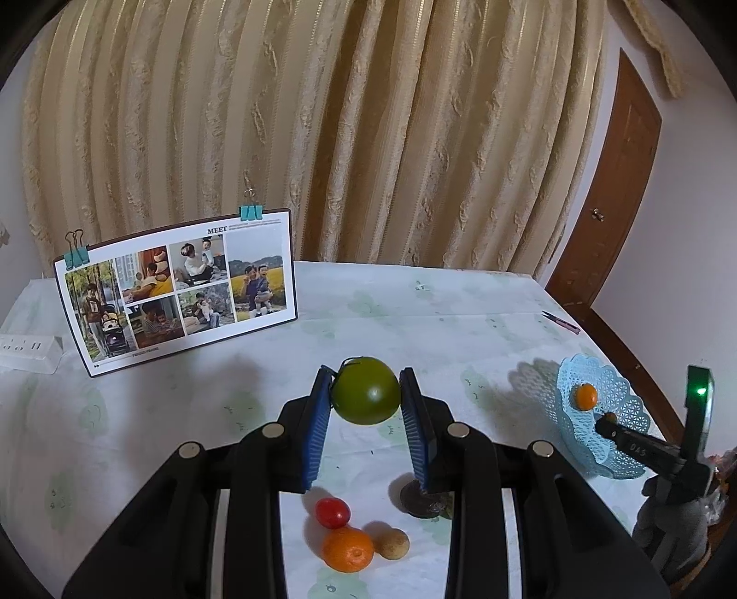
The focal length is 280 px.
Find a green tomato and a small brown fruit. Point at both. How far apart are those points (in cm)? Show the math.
Green tomato: pixel (364, 394), depth ≈ 11.4 cm
Small brown fruit: pixel (392, 545), depth ≈ 15.1 cm
Gap in the image plane ≈ 14.2 cm
Depth gap = 15.1 - 11.4 = 3.7 cm
Total distance = √(gap in the image plane² + depth gap²) = √(14.2² + 3.7²) = 14.7 cm
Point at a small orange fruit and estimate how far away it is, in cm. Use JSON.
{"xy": [354, 541], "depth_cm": 14.6}
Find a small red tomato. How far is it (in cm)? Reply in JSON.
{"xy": [331, 510], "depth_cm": 16.9}
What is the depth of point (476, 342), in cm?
39.6
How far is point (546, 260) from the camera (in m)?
1.085
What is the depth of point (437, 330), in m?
0.401
